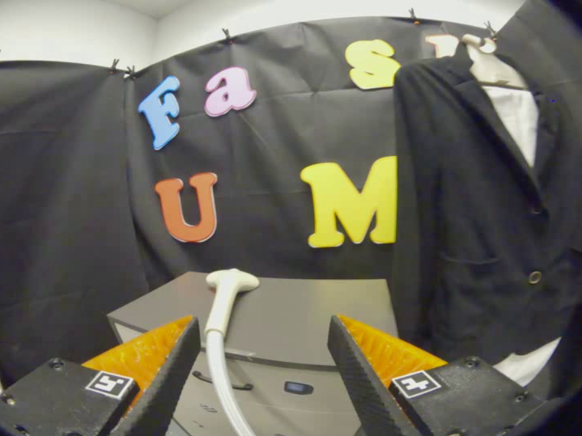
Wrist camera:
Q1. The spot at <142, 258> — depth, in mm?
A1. 1031 millimeters

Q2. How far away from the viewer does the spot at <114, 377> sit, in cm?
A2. 5.8 centimeters

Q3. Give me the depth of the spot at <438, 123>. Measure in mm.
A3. 335 millimeters

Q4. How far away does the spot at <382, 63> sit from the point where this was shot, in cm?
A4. 72.2 centimeters

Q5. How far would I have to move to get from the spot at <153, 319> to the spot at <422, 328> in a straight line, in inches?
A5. 19.3 inches

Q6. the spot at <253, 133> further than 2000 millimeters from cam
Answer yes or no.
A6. no

